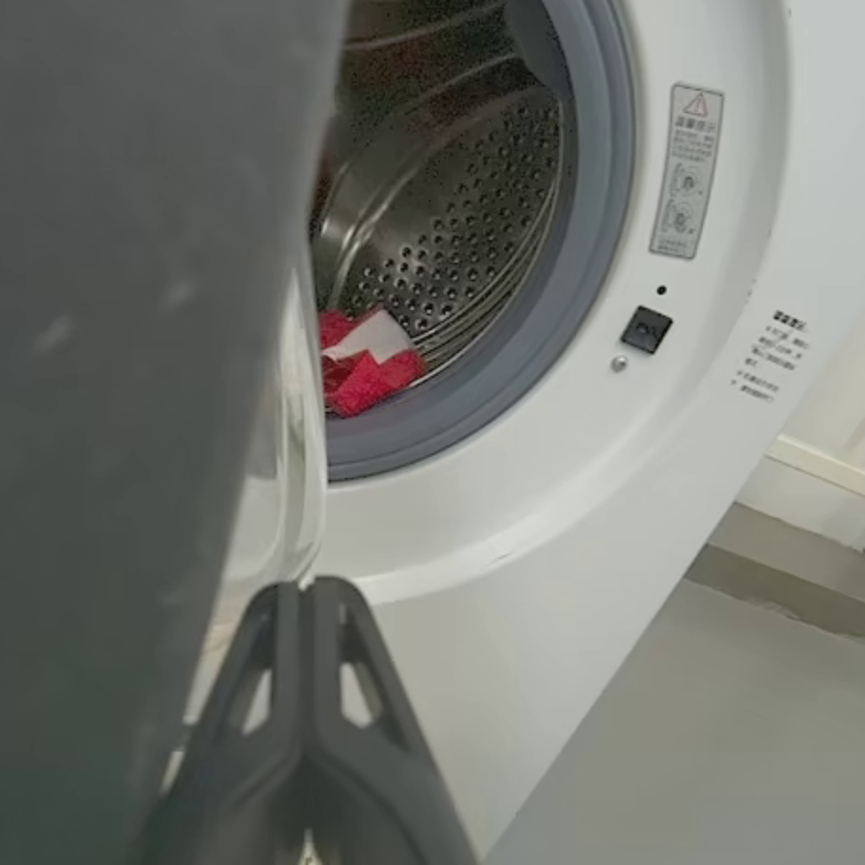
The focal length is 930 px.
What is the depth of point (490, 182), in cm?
73.6
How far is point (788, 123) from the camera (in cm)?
41.3
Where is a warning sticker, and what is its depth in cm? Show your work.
Location: (690, 159)
Endpoints: (676, 255), (700, 87)
Size in pixels = sqrt((700 - 676)^2 + (255 - 87)^2) = 170 px
Physical size: about 7.8 cm
Distance = focal length * physical size / size in pixels = 930 * 7.8 / 170 = 42.7 cm
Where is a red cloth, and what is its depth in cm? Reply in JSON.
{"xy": [363, 382], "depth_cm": 53.5}
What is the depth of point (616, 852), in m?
0.775
